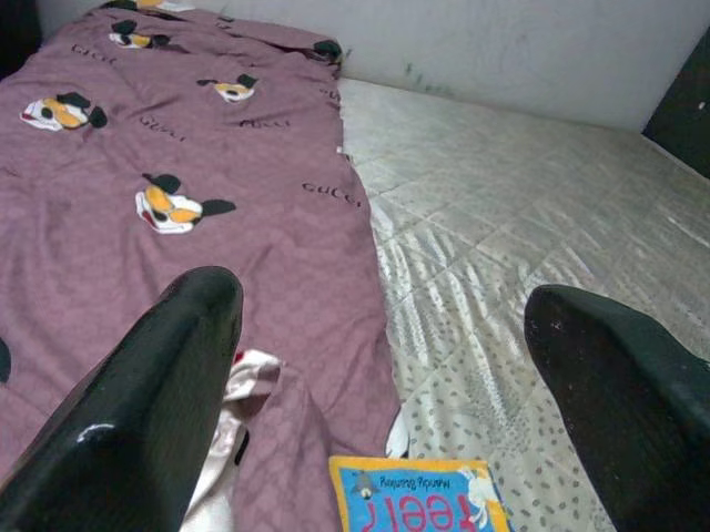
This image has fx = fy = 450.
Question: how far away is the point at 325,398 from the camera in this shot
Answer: About 0.417 m.

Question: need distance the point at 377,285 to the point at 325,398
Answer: About 0.181 m.

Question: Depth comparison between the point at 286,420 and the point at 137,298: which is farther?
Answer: The point at 137,298.

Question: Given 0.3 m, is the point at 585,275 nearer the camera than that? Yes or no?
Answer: No.

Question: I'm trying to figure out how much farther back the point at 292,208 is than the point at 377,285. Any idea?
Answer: About 0.094 m.

